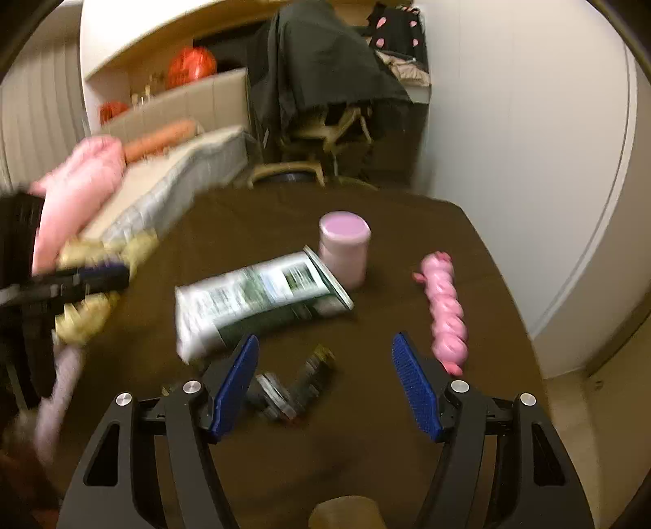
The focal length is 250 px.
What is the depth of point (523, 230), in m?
0.452
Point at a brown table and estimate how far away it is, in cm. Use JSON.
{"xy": [366, 447], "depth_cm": 15.9}
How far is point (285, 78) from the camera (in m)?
0.781
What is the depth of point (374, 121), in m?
0.918
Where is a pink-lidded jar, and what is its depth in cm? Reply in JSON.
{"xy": [346, 248], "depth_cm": 24.7}
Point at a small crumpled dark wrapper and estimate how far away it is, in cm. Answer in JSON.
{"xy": [309, 386], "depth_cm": 18.5}
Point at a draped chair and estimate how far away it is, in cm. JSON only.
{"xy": [325, 81], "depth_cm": 74.2}
